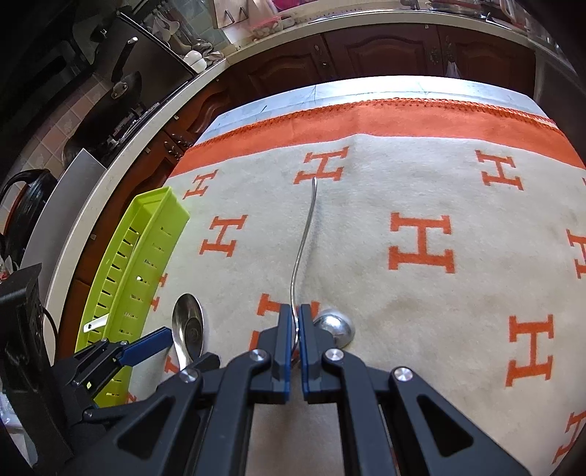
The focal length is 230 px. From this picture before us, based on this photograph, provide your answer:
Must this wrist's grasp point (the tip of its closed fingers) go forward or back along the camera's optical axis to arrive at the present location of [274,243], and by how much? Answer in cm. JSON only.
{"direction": "forward", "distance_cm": 5.0}

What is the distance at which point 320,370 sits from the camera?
2.99 inches

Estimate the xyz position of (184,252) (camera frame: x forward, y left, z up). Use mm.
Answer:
(222, 118, 0)

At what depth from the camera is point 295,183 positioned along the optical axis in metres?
0.203

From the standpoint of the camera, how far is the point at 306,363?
0.078 meters

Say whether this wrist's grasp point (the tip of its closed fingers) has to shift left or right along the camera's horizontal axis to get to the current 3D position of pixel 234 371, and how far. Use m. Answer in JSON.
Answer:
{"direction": "left", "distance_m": 0.022}

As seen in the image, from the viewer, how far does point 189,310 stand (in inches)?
6.84

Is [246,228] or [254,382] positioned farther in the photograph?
[246,228]

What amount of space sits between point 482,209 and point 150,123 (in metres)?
0.612

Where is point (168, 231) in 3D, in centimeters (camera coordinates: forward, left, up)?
(22.1, 14.0, 2.3)

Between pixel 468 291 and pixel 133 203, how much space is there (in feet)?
1.288

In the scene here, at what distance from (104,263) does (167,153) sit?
36.3cm

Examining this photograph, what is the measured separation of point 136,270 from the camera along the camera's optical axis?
187 millimetres

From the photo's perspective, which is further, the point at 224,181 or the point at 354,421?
the point at 224,181

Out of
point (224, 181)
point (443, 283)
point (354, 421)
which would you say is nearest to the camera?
point (354, 421)

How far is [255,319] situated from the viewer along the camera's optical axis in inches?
6.05

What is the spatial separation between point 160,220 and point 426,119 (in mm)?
309

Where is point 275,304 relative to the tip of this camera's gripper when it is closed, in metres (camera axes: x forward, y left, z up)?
(0.025, 0.014, 0.000)

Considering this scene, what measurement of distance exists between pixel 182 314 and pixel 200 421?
13.3 centimetres

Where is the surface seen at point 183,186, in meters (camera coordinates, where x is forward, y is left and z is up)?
(0.301, 0.168, 0.100)

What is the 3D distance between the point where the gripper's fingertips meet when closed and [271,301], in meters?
0.032

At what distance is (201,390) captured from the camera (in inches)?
2.53

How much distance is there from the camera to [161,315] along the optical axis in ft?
0.634

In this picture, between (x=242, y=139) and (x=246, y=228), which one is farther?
(x=242, y=139)

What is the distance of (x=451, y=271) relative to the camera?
4.55 inches

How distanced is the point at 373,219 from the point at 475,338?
4.29 inches

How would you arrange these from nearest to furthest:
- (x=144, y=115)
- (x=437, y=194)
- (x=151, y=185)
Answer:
(x=437, y=194) → (x=151, y=185) → (x=144, y=115)
